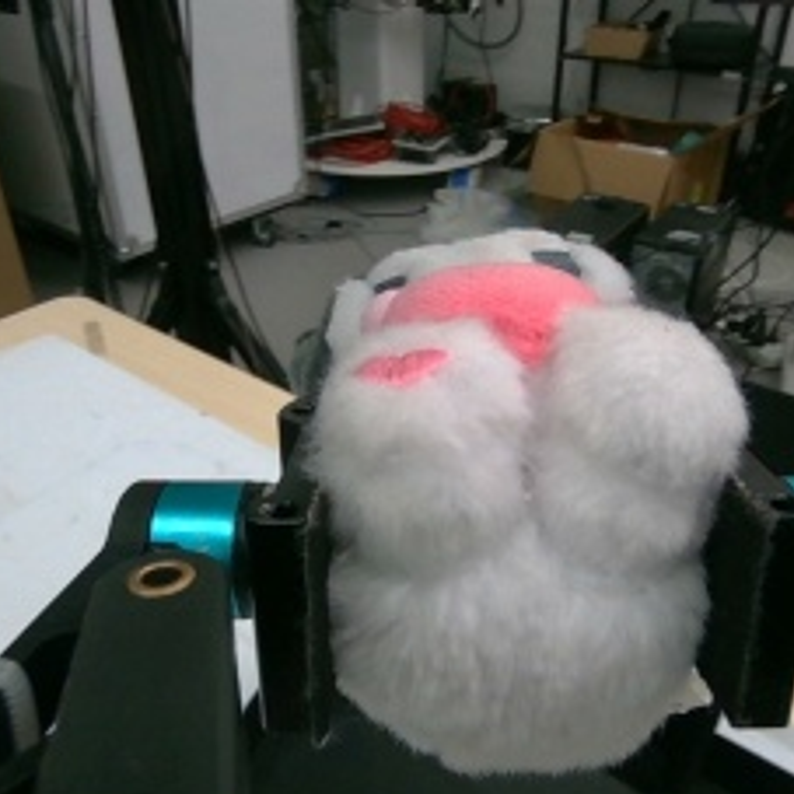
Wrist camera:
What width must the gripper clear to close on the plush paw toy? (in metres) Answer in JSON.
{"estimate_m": 0.043}

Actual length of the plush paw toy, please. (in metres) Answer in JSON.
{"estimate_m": 0.073}

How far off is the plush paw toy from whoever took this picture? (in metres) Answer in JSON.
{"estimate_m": 0.084}

